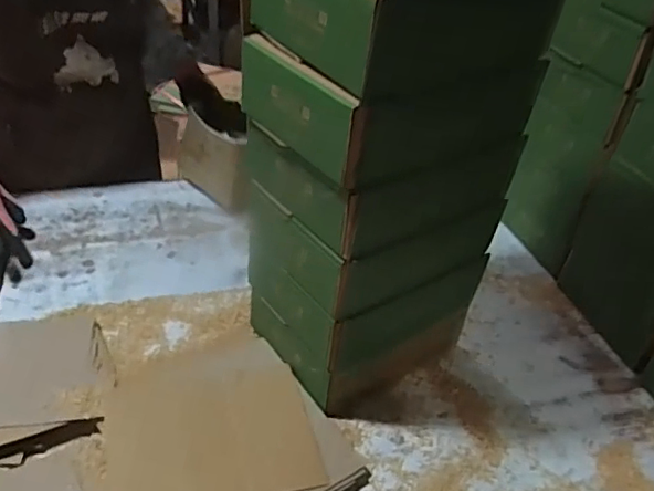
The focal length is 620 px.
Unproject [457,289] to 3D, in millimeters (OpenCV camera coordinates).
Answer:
(172, 57, 825)

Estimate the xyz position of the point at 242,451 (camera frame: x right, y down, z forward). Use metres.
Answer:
(-0.099, 0.242, 0.733)

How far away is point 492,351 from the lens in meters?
0.94

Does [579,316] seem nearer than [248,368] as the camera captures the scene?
No

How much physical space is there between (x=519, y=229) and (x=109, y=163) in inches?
30.93

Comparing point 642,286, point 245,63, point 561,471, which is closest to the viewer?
point 245,63

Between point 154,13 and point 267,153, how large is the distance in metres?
0.62

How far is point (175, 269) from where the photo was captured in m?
1.01

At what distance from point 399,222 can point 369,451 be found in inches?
12.06

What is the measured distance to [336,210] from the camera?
0.62 metres

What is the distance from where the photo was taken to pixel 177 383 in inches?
31.69

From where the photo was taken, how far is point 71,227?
105.4cm

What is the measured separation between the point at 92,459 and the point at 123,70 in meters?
0.66

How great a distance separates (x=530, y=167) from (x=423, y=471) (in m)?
0.57

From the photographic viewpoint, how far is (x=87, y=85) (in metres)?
1.03

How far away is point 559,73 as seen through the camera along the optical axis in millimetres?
978

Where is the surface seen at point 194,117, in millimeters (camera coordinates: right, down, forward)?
(-239, -231, 1115)

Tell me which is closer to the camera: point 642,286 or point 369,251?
point 369,251

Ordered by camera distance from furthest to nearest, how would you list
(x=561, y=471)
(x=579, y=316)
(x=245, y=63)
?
(x=579, y=316) → (x=561, y=471) → (x=245, y=63)

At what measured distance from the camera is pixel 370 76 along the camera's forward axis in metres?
0.52

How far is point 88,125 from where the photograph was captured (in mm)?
1089

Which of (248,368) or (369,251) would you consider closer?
(369,251)

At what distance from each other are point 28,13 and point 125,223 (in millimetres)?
369
